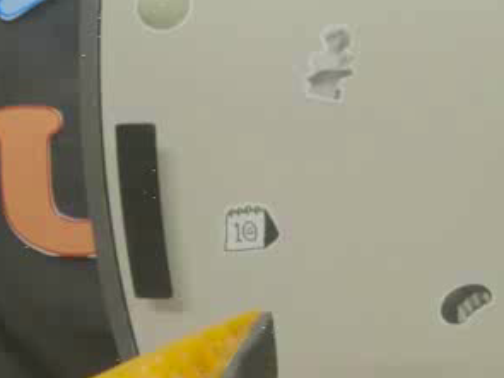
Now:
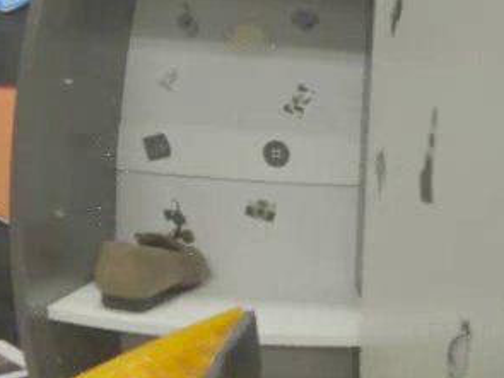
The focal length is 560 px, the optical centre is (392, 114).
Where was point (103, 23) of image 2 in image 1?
hidden
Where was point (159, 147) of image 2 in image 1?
hidden
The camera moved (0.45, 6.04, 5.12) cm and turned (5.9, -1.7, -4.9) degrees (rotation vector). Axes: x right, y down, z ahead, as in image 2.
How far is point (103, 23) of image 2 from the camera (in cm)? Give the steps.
Same point in image 1: hidden, so can't triangulate
Depth ≈ 65.8 cm
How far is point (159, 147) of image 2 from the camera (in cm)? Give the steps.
Same point in image 1: hidden, so can't triangulate
Depth ≈ 74.8 cm
